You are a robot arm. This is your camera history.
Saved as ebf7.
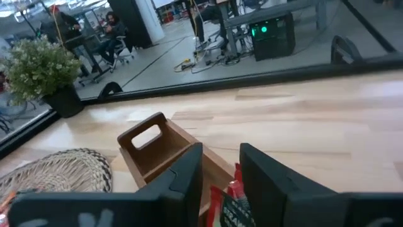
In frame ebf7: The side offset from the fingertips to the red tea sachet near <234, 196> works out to 1.2cm to the right.
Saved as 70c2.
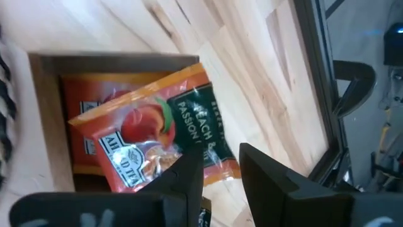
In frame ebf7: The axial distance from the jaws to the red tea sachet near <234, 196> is 1.5cm.
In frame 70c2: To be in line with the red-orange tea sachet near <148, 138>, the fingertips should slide 3.8cm to the left.
